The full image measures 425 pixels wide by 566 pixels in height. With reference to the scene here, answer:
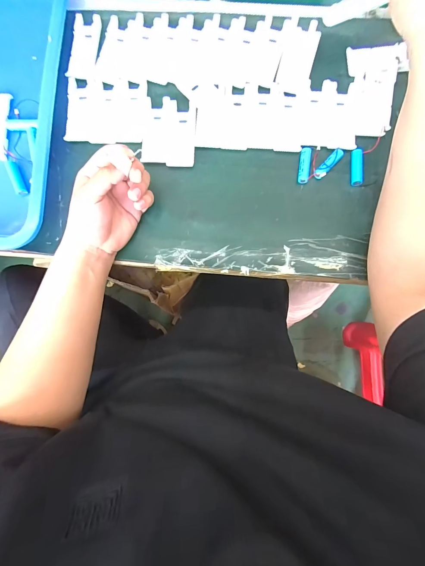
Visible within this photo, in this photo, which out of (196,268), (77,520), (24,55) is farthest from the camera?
(24,55)

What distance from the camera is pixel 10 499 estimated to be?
189mm

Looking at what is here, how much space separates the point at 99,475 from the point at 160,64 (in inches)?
21.14

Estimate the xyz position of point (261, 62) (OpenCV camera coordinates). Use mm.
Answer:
(75, -338, 411)

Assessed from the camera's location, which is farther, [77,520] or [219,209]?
[219,209]

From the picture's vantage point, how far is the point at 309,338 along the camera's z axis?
1102mm

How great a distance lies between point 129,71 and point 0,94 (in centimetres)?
19.2

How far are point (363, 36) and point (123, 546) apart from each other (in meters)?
0.656

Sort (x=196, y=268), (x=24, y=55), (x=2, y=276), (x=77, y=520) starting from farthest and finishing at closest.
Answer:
(x=2, y=276)
(x=24, y=55)
(x=196, y=268)
(x=77, y=520)

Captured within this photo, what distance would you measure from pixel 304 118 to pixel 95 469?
50.2 cm

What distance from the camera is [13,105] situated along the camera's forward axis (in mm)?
405

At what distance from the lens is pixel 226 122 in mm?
408

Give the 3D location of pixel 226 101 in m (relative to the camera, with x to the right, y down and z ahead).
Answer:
(0.021, -0.276, 0.408)

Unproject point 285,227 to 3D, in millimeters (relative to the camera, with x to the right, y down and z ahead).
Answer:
(104, -80, 384)

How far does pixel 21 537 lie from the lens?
17.4cm

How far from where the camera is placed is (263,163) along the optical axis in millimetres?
396

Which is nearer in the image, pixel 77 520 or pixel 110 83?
pixel 77 520

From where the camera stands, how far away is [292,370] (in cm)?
28.6

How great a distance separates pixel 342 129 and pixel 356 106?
0.138 ft

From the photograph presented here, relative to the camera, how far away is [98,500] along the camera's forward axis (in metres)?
0.202

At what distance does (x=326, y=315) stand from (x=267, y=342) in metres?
0.725

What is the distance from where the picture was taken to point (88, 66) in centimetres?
41.9

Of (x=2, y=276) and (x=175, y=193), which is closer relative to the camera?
(x=175, y=193)
